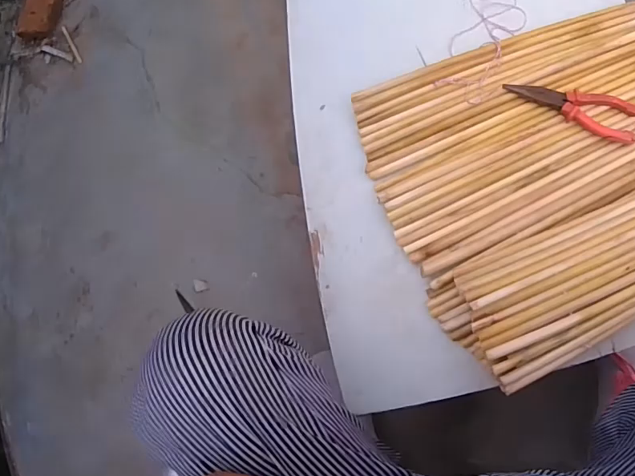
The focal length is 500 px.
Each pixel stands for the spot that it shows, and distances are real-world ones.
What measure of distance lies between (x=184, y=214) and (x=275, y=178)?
17.0cm

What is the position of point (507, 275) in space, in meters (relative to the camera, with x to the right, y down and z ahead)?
(0.172, 0.036, 0.427)

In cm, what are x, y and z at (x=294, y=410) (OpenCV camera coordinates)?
(-2.4, 12.9, 36.2)

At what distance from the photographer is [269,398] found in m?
0.359

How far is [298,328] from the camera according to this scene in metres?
0.716

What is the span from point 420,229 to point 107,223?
612mm

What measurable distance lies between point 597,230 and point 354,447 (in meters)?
0.297

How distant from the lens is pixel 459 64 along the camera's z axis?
51.5cm

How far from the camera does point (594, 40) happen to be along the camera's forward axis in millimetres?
472

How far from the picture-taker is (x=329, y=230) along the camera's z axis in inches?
21.01

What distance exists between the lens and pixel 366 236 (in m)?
0.516

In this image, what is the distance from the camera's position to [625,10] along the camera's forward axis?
47.1 cm

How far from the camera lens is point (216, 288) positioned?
768mm

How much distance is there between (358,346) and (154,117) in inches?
23.09

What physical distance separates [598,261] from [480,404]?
1.052 ft

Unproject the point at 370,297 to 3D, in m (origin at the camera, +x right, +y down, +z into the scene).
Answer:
(0.053, 0.061, 0.504)

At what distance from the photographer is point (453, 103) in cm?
50.9
